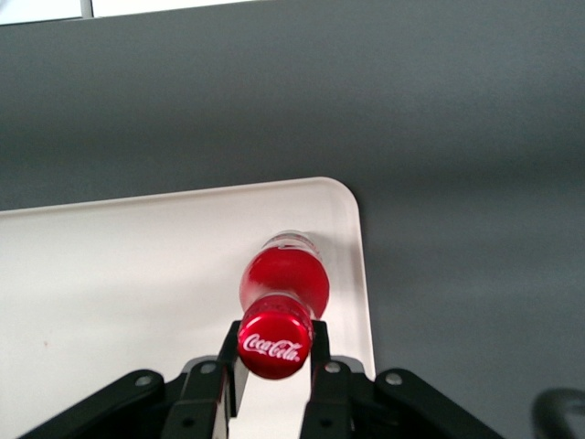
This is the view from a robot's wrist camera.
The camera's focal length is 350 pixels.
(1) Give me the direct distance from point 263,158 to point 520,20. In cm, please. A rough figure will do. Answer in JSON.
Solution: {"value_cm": 28}
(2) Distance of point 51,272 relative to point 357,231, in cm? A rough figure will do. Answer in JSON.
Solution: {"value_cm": 30}
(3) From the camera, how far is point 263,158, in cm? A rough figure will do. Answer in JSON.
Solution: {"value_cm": 34}
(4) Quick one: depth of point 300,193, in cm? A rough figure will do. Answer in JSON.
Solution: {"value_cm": 33}
